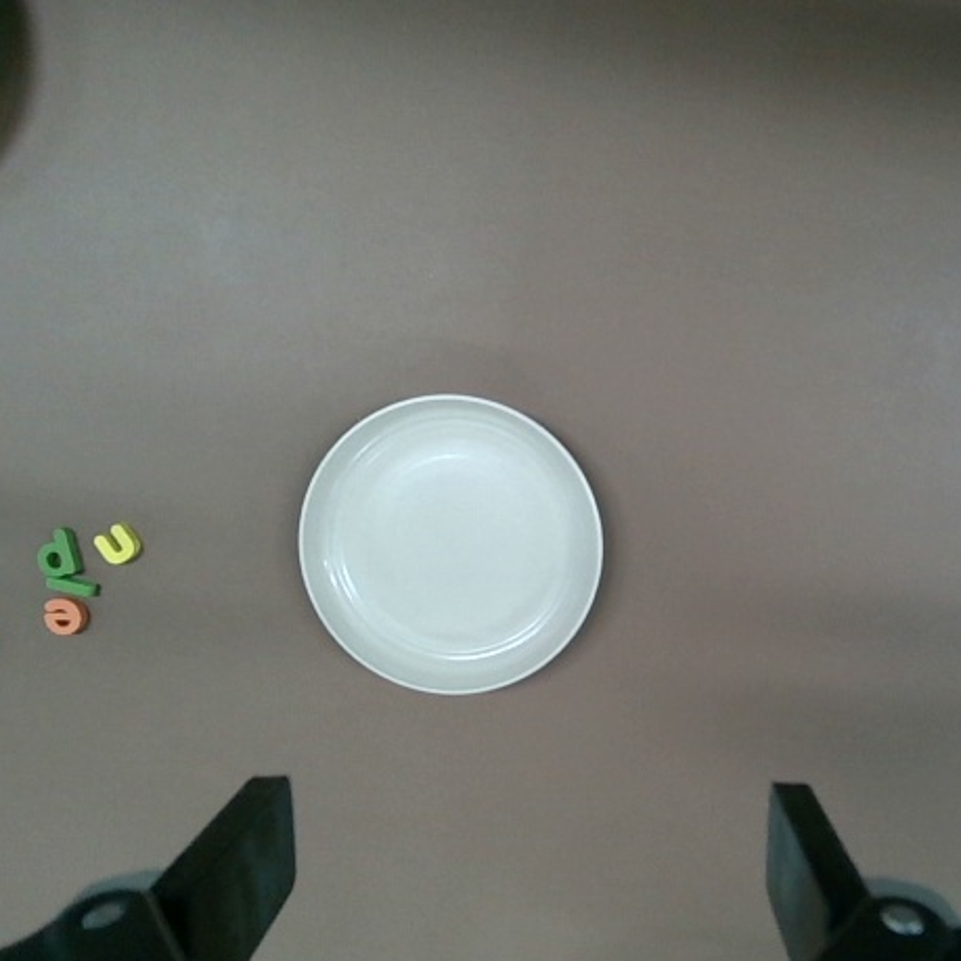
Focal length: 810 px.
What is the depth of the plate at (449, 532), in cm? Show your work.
Actual size ≈ 19.9 cm
Opposite edges: (300, 545), (601, 545)
Apparent size = 601 − 300 = 301 px
Depth = focal length × actual size / apparent size = 810 × 19.9 / 301 = 53.6 cm
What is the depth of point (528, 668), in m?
0.543
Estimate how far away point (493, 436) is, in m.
0.535
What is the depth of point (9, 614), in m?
0.562
